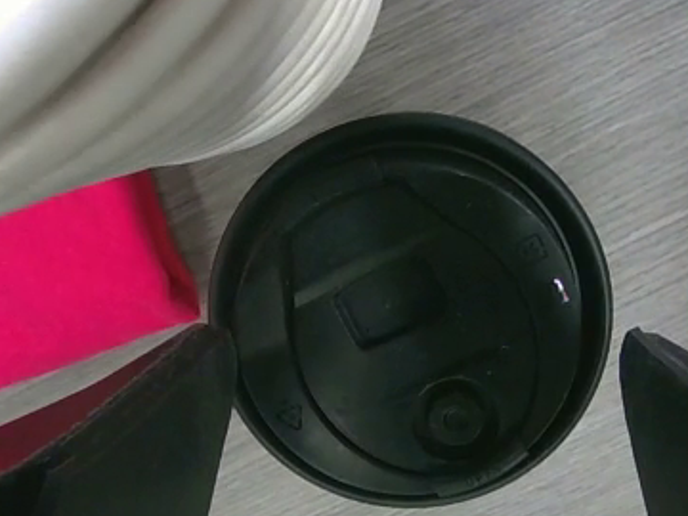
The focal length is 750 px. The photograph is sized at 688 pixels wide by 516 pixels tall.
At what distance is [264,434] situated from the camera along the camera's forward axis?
0.524 feet

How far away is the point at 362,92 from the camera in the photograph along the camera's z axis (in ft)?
0.814

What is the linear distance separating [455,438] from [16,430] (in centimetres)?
8.4

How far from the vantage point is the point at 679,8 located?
23.0cm

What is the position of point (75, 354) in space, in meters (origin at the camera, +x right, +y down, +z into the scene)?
(-0.087, 0.032, 0.260)

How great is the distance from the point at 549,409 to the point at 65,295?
0.161 metres

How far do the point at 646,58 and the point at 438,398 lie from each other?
5.83 inches

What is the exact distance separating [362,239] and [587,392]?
0.056m

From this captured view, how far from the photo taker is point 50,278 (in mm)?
245

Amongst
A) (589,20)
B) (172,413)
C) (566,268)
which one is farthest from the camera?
(589,20)

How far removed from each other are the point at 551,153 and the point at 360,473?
134mm

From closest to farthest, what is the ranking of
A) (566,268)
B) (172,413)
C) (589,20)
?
(172,413), (566,268), (589,20)

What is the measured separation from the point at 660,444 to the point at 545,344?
33 mm

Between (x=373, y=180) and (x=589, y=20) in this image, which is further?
(x=589, y=20)

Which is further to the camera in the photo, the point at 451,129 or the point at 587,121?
the point at 587,121

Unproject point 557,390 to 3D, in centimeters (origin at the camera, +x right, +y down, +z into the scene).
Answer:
(4.3, 2.7, 14.8)

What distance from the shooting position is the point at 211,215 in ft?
0.857

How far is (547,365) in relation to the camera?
5.80 inches

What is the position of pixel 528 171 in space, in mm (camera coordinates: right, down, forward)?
(36, -17, 144)

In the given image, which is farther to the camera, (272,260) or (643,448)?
(272,260)

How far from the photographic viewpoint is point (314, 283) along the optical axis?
0.152 m

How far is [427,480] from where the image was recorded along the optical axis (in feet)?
0.507

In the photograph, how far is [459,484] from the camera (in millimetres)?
154
